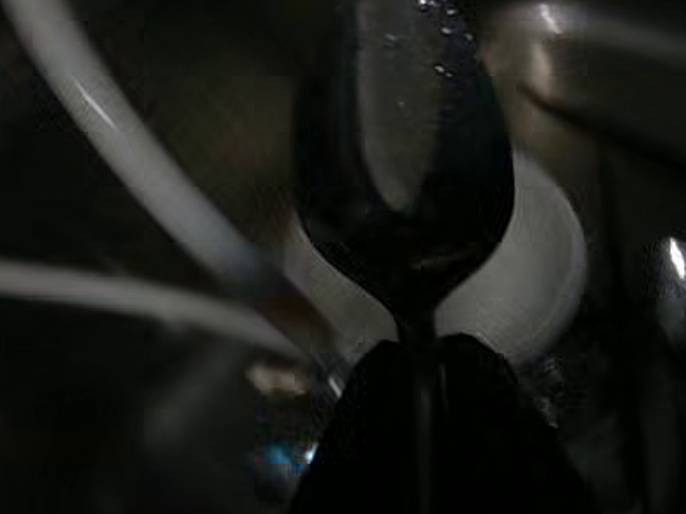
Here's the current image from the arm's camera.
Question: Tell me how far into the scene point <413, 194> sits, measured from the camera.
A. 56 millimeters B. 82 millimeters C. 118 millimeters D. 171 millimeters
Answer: C. 118 millimeters

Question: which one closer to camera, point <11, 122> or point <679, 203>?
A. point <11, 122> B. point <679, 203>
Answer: A. point <11, 122>

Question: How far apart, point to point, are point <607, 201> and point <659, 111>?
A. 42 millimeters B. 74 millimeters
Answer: B. 74 millimeters

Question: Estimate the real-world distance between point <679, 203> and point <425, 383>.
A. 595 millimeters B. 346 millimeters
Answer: B. 346 millimeters

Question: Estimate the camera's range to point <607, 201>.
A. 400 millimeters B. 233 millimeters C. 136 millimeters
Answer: A. 400 millimeters

